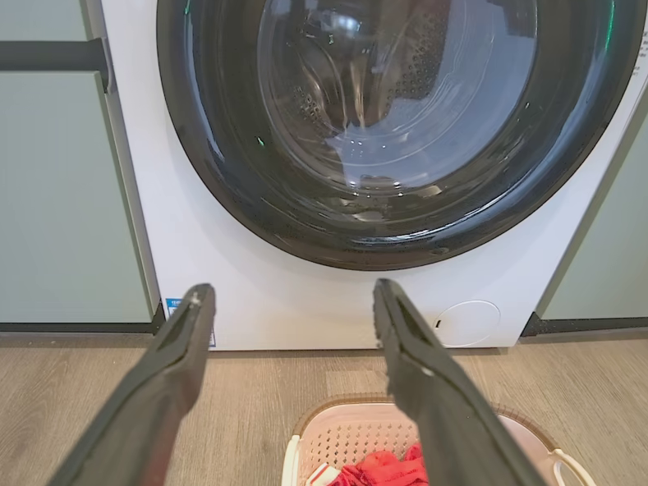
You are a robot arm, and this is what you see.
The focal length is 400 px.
Q1. Give me the range from the camera to the spot at 556,340. Don't use digits.
A1. thirty-two inches

Q2. Give me the range from the camera to the spot at 71,135. Don't use digits.
A2. eighteen inches

Q3. Estimate the camera's range to the spot at 461,300. Don't use digits.
A3. twenty-five inches

Q4. closer one? the spot at 598,382 / the spot at 295,275
A4. the spot at 295,275

Q5. Relative to the camera, is the spot at 618,279 nearer than the spot at 248,227? Answer yes or no.
A5. no

Q6. What is the direct line distance between the spot at 598,382 and the spot at 295,275? Don't use digits.
A6. twenty-three inches

